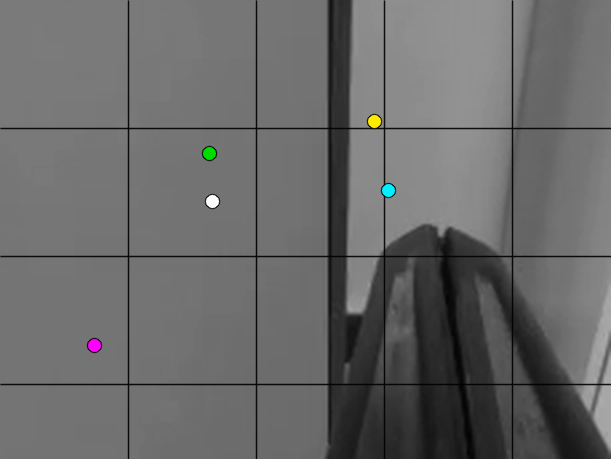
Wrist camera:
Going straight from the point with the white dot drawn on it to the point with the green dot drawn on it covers 29 millimetres.
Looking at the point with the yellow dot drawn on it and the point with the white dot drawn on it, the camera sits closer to the point with the white dot drawn on it.
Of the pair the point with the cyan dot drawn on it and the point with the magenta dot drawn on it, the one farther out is the point with the cyan dot drawn on it.
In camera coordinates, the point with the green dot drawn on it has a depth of 446 millimetres.
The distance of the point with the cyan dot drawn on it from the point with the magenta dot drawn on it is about 327 millimetres.
